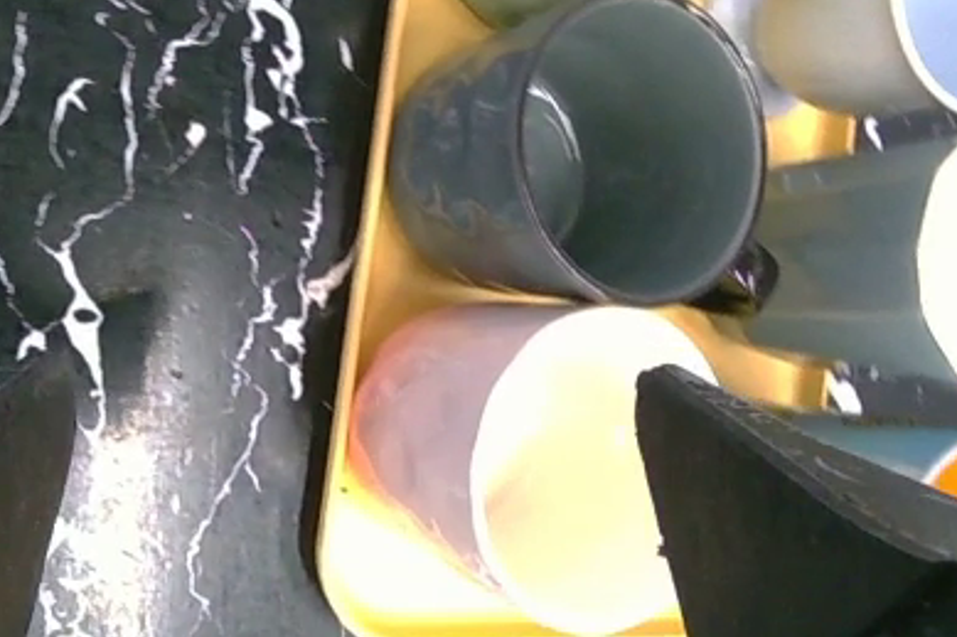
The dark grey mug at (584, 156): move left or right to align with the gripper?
left
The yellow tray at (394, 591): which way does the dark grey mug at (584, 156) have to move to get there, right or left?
left
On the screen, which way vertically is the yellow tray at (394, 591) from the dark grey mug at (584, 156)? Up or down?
down
